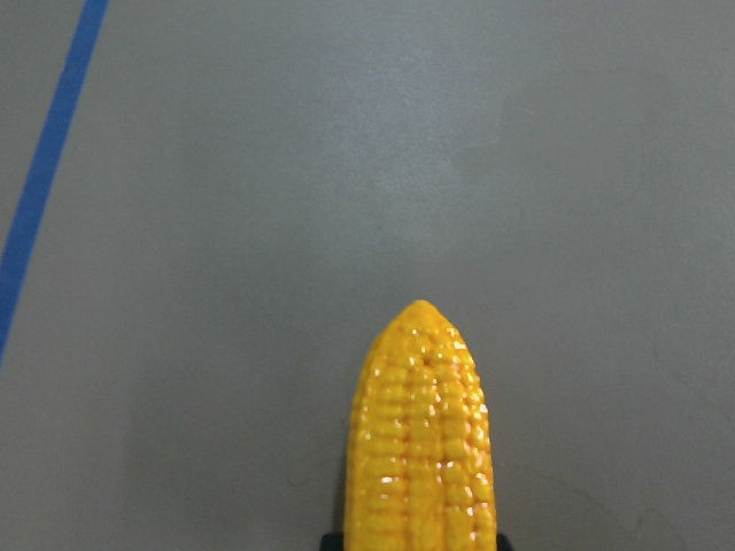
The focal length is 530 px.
How far does the spot at (342, 239) lie from the point of view of this shot?
(a) 198 millimetres (b) 100 millimetres
(a)
what depth is the spot at (605, 432) at
(a) 180 millimetres (b) 333 millimetres (c) 615 millimetres (d) 1135 millimetres
(a)
Which one's nearer, the spot at (636, 452) or the spot at (680, 24)?
(a) the spot at (680, 24) (b) the spot at (636, 452)
(b)
The spot at (511, 308): more than 300 millimetres from the lens or not?
(a) No (b) Yes
(a)
Distance of the spot at (603, 408) from the lens?
(a) 274 millimetres (b) 183 millimetres
(b)
Measure the straight-line distance from the spot at (680, 24) to the spot at (605, 432).
(a) 137 millimetres (b) 392 millimetres (c) 194 millimetres (d) 276 millimetres
(c)
In this image, is the spot at (558, 339) over 400 millimetres away from the camera?
(a) No (b) Yes
(a)
